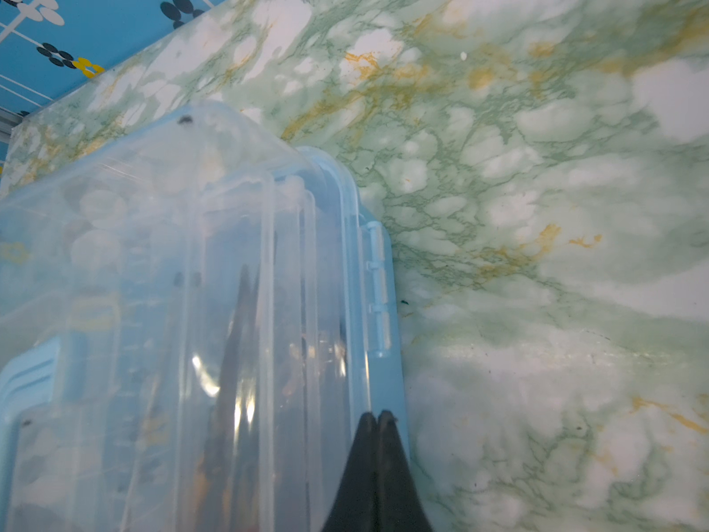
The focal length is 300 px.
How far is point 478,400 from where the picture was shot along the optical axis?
0.15 m

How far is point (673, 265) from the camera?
126 mm

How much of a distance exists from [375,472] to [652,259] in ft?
0.51

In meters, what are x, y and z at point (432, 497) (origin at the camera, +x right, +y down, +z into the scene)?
(0.041, 0.114, 0.157)

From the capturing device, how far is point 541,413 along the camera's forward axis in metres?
0.14

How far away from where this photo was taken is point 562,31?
161 millimetres

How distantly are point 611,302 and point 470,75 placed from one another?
14.6 cm

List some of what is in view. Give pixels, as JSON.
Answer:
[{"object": "hinge", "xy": [376, 285]}]

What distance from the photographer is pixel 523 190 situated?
0.16 m

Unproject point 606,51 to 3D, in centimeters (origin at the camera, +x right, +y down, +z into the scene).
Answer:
(13.6, -10.9, 15.0)

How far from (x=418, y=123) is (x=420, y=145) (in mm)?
15

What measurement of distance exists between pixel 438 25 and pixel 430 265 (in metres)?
0.16

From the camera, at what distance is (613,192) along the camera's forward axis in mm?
140

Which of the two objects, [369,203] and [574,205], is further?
[369,203]

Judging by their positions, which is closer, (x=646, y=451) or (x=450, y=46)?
(x=646, y=451)

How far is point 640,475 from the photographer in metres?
0.12

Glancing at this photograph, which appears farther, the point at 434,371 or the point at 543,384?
the point at 434,371

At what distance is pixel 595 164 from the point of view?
0.475ft
